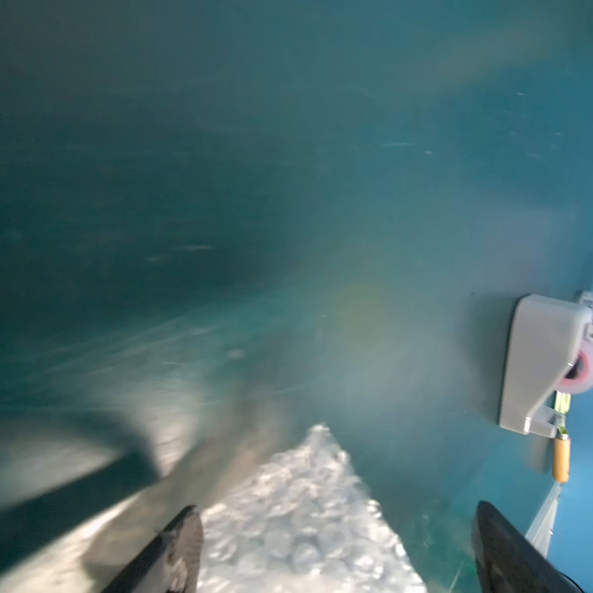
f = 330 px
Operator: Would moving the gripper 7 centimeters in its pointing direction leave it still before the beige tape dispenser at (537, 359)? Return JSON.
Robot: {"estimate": true}
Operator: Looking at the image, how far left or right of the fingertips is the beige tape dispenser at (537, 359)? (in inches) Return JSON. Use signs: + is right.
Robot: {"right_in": 6.5}
